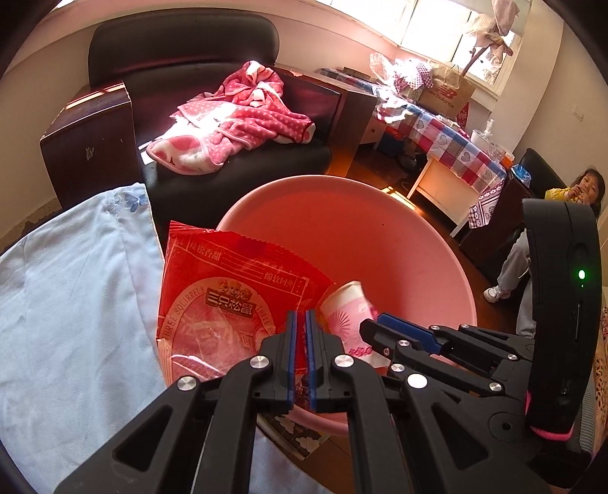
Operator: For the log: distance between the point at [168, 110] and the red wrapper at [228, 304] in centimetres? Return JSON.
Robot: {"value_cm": 82.0}
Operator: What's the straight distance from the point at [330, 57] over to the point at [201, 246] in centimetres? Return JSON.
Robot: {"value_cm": 168.4}
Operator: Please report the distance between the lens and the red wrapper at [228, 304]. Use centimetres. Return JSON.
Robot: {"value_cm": 11.8}
